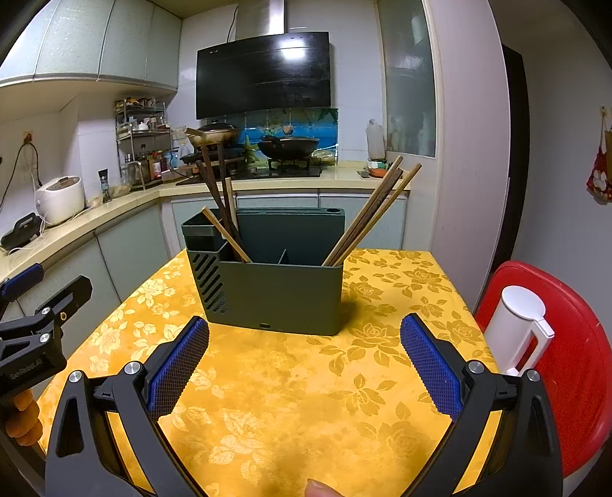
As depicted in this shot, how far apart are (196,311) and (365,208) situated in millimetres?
317

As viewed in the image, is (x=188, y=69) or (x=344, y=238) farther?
(x=188, y=69)

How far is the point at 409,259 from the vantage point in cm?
52.5

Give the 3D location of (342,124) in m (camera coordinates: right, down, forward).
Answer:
(0.227, -0.775, 1.334)

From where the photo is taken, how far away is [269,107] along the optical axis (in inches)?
47.67

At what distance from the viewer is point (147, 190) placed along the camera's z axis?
1076mm

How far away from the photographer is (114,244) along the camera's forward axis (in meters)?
0.75

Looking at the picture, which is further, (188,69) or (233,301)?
(188,69)

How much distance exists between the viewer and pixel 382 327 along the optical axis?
1.088 ft

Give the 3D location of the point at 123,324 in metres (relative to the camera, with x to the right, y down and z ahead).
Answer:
(-0.326, 0.135, 0.318)

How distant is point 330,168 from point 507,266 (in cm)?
106.3

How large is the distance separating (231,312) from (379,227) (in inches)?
32.80

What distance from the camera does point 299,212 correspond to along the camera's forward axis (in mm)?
303

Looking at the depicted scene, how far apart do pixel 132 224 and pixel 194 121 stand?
0.93m

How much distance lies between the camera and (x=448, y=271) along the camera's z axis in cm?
77.5

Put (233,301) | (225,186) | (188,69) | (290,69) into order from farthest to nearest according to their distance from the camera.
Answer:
(188,69) > (290,69) > (233,301) > (225,186)

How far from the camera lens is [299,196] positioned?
98.9 cm

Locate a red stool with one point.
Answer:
(570, 366)
